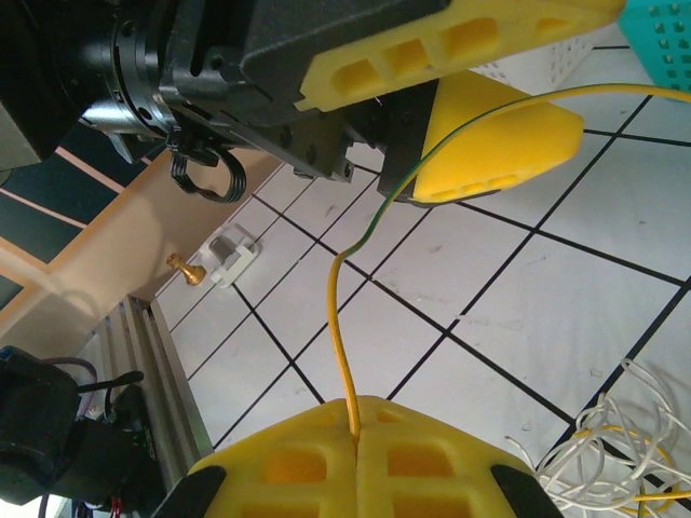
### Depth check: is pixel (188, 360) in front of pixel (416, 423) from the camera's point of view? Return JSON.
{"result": false}

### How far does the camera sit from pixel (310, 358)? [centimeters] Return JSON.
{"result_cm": 36.1}

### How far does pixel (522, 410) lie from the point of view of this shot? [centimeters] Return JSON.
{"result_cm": 24.4}

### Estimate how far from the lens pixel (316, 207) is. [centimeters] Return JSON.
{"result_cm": 49.8}

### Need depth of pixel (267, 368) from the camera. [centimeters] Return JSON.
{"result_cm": 38.4}

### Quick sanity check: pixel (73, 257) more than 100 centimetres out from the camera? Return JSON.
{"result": false}

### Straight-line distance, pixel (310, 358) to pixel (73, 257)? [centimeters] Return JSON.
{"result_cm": 43.8}

